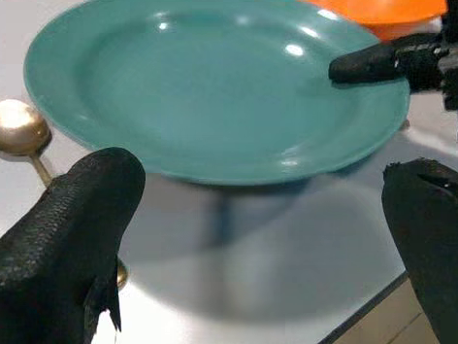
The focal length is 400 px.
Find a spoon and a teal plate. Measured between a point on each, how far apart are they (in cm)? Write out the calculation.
Spoon: pixel (16, 129), depth ≈ 24.5 cm
Teal plate: pixel (200, 78), depth ≈ 26.4 cm
Gap in the image plane ≈ 12.0 cm
Depth gap = 26.4 - 24.5 = 1.9 cm
Straight-line distance = √(gap in the image plane² + depth gap²) = √(12.0² + 1.9²) = 12.1 cm
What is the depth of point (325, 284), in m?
0.198
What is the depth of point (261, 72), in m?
0.276
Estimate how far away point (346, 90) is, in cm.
25.2
